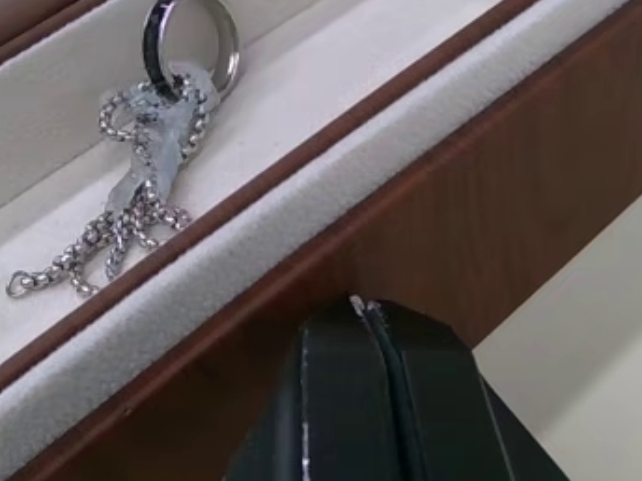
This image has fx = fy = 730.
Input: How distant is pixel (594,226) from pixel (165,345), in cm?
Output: Best guess: 9.4 cm.
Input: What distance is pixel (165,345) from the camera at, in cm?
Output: Its depth is about 8.6 cm.
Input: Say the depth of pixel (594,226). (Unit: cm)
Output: Around 14.4 cm.
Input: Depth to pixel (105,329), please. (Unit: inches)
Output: The depth is 3.2 in.
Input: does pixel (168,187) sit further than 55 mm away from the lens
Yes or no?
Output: yes
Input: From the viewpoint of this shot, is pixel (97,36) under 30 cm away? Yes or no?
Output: yes
